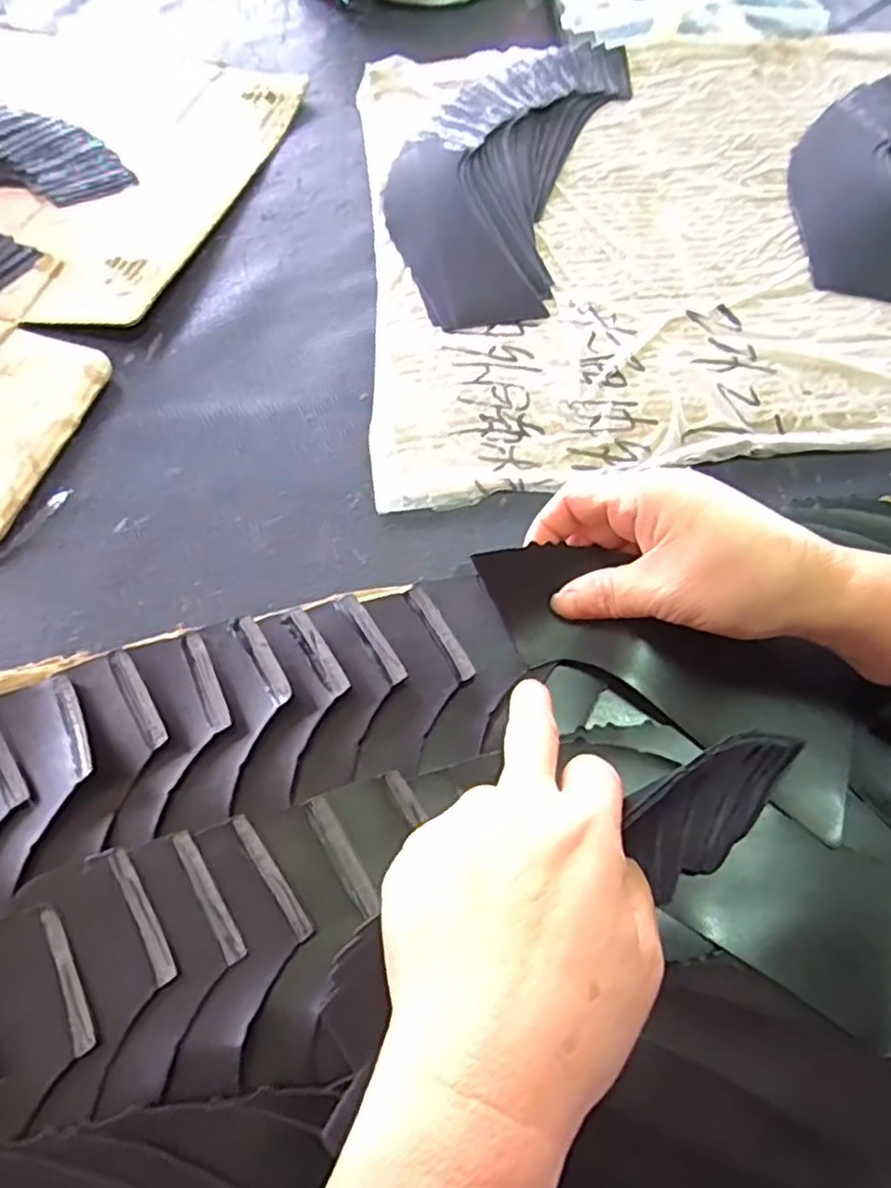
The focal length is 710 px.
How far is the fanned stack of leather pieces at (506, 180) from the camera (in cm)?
43.6
